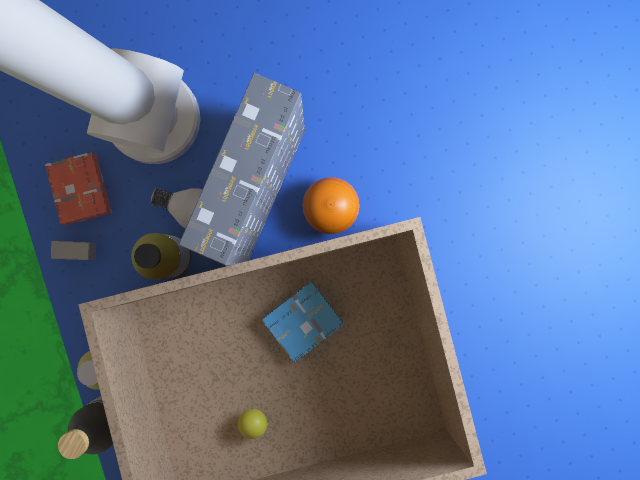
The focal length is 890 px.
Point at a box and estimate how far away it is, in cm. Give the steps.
Pixel: (302, 321)
Endpoints: (278, 340), (327, 302)
Size in pixels = √((327 − 278)² + (340 − 302)²) = 62 px
Physical size ≈ 8.3 cm
Depth = focal length × physical size ÷ size in pixels = 890 × 8.3 ÷ 62 = 119.1 cm
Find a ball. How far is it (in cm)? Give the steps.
Pixel: (252, 423)
Endpoints: (252, 409), (252, 438)
Size in pixels = 438 − 409 = 29 px
Physical size ≈ 3.8 cm
Depth = focal length × physical size ÷ size in pixels = 890 × 3.8 ÷ 29 = 116.6 cm
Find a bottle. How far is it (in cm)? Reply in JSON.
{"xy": [160, 256], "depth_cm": 107.1}
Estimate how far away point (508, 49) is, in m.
1.24
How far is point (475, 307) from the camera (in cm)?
123.1
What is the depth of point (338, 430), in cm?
122.4
